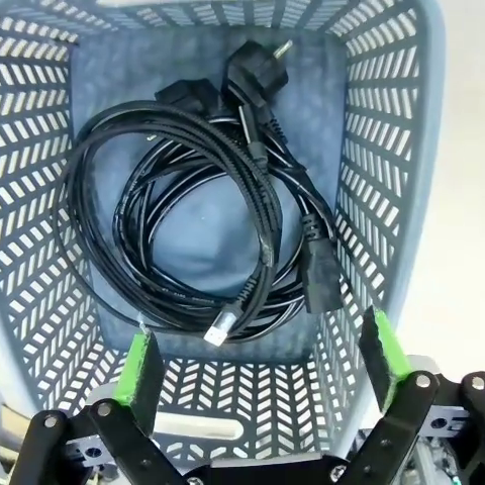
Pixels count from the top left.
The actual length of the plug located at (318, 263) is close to 0.059 m.
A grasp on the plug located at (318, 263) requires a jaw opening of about 0.023 m.
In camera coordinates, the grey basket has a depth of 0.168 m.
